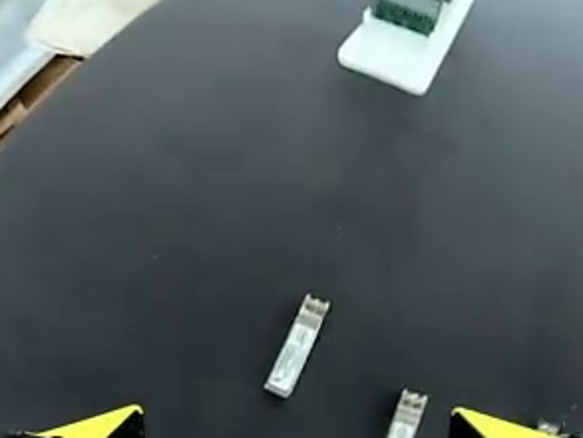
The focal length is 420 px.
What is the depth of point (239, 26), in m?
0.345
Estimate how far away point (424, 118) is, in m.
0.299
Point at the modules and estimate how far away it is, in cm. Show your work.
Position in the image: (295, 345)
Edge pixels: (275, 396), (318, 300)
Size in the image = √((318 − 275)² + (396 − 300)²) = 105 px
Physical size ≈ 5.8 cm
Distance = focal length × physical size ÷ size in the image = 420 × 5.8 ÷ 105 = 23.2 cm
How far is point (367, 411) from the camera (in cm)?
20.9
